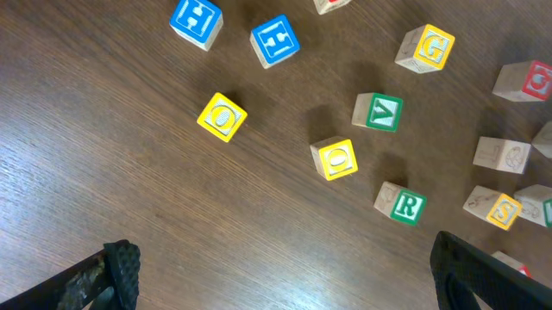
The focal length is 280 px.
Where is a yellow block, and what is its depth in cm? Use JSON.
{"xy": [222, 116], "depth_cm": 22.8}
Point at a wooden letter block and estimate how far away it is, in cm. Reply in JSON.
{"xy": [522, 85], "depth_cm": 26.1}
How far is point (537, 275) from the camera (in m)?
0.338
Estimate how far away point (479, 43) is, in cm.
28.0
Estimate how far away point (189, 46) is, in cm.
24.4
